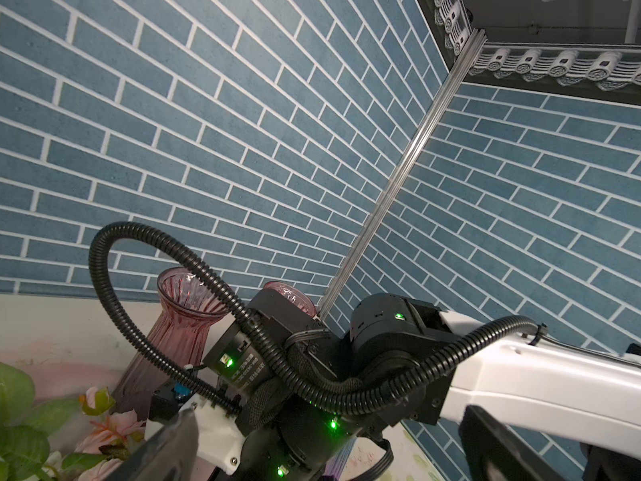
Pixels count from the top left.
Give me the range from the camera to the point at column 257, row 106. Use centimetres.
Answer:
Estimated at 57.4 centimetres.
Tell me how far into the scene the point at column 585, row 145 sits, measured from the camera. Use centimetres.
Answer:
About 59.2 centimetres.
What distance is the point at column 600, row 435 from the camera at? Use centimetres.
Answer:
About 14.4 centimetres from the camera.
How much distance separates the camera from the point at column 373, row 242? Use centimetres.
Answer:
About 93.9 centimetres from the camera.
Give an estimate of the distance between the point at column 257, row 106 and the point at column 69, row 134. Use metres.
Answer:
Estimated: 0.307 metres.
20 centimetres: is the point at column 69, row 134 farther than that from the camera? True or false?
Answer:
true
